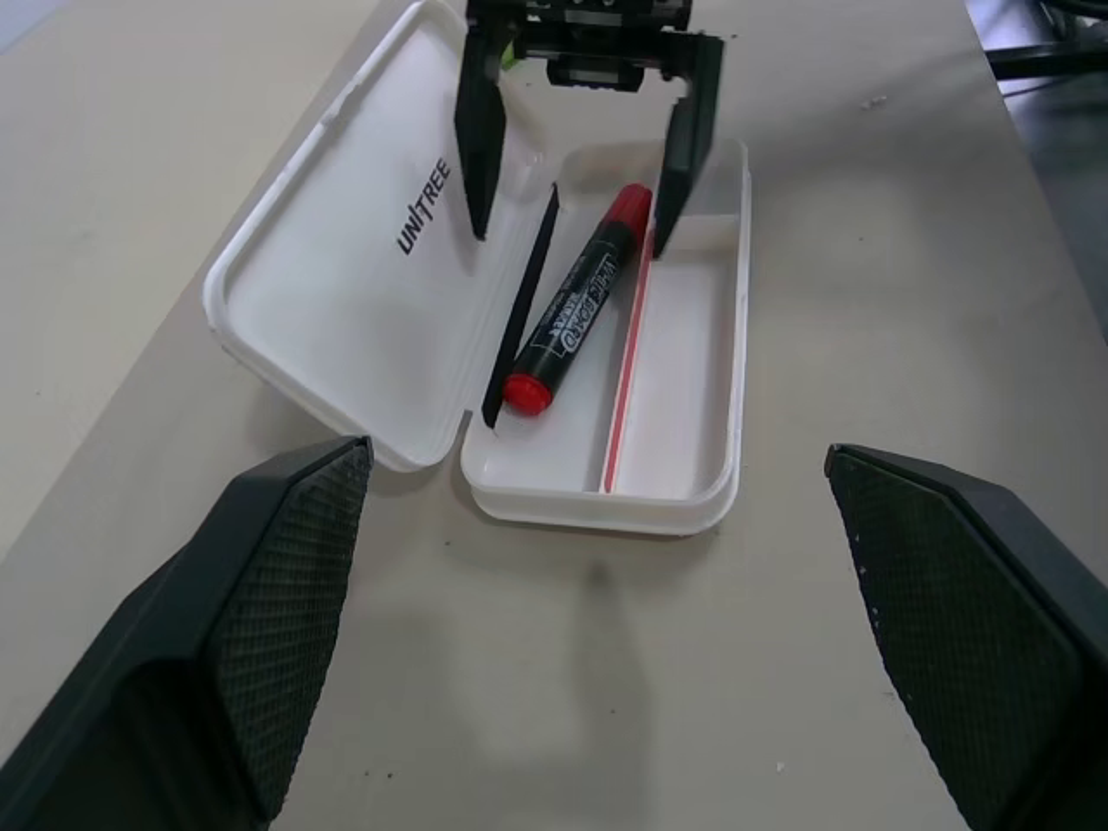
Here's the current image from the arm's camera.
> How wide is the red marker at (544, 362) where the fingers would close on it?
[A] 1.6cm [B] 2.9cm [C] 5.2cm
[A] 1.6cm
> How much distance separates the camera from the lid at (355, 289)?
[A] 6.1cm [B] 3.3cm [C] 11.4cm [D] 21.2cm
[D] 21.2cm
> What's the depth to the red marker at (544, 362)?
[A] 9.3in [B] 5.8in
[A] 9.3in
